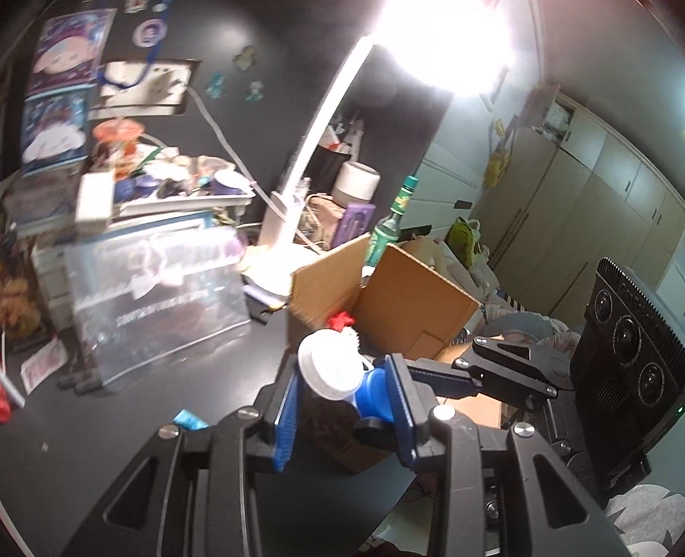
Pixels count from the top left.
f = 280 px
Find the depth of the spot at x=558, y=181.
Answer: 1.801 meters
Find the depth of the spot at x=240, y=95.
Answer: 0.391 meters
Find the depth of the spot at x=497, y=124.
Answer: 1.451 meters
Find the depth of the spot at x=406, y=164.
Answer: 0.566 meters
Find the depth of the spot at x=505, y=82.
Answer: 1.167 meters
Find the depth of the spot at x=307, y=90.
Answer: 0.475 meters
